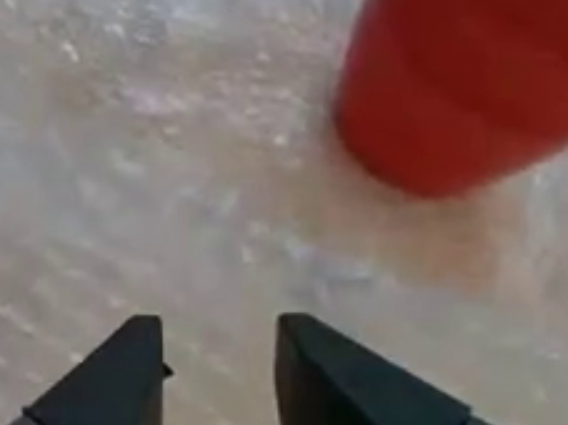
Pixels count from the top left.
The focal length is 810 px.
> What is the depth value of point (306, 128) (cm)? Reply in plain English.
Point (306, 128) sits about 28.7 centimeters away.
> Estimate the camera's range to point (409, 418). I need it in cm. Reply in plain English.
Approximately 7.9 centimeters.
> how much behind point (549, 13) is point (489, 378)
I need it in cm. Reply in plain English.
I'd say 4.5 centimeters.
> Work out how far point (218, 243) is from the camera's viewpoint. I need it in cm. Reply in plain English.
It's 24.3 centimeters away.
